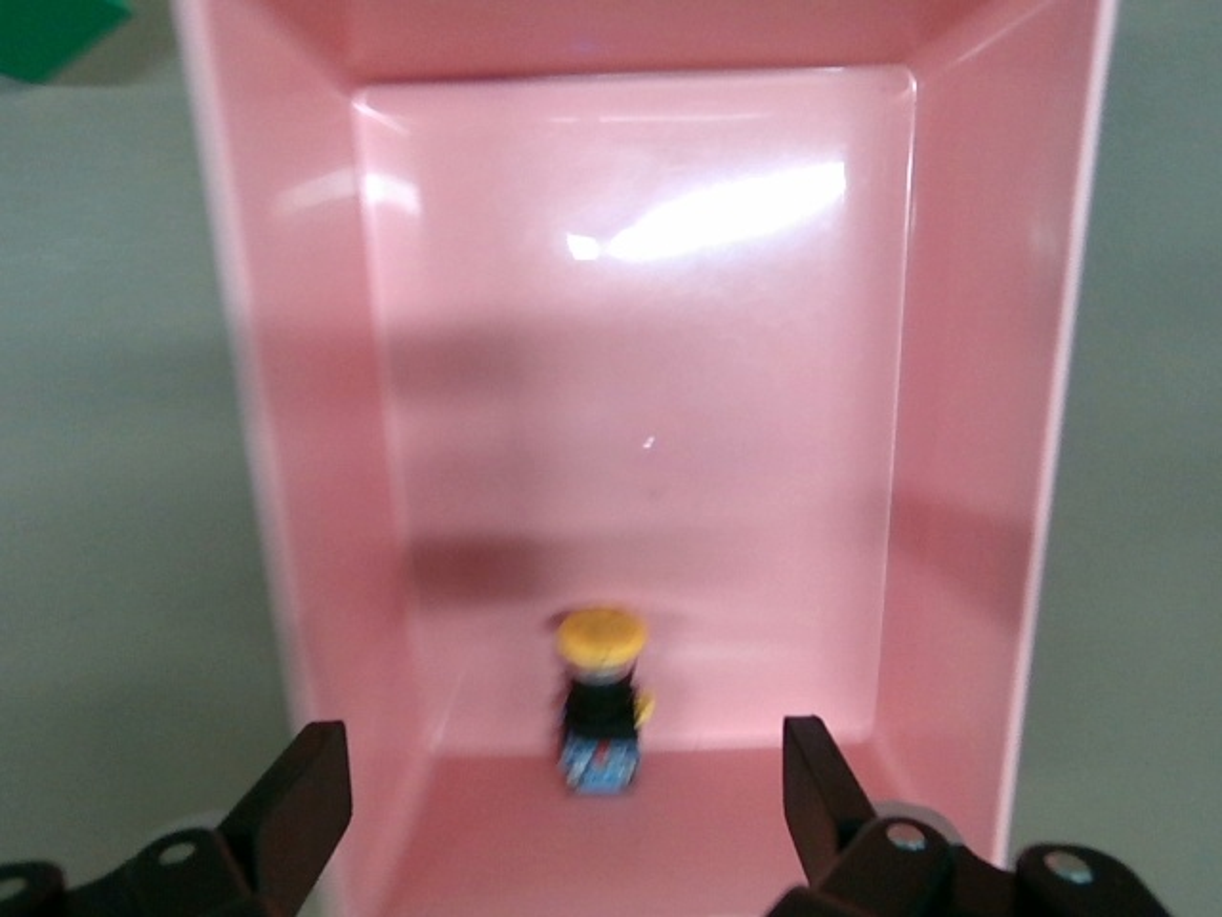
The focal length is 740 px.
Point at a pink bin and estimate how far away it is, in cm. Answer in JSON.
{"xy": [663, 306], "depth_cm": 30.0}
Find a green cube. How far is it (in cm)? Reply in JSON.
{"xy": [44, 33], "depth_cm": 26.1}
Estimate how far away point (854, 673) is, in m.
0.344
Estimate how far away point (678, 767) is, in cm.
34.5
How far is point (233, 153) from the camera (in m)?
0.209
